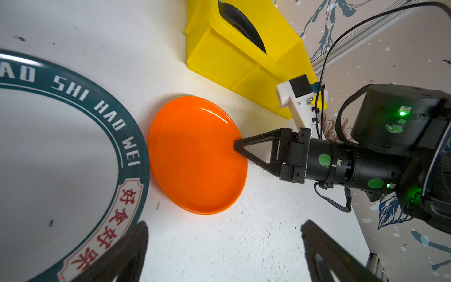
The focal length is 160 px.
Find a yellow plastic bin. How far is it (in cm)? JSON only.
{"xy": [223, 56], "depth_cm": 24.3}
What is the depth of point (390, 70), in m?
0.55
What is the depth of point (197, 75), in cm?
27.9
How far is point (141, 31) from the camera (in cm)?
23.2
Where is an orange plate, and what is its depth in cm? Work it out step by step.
Position in the image: (199, 169)
Opposite edges: (183, 97), (210, 213)
Size in pixels = sqrt((210 - 183)^2 + (213 - 97)^2) = 119 px
Real size ≈ 14.5 cm
Distance from the camera = focal length * real size / size in pixels = 160 * 14.5 / 119 = 19.5 cm
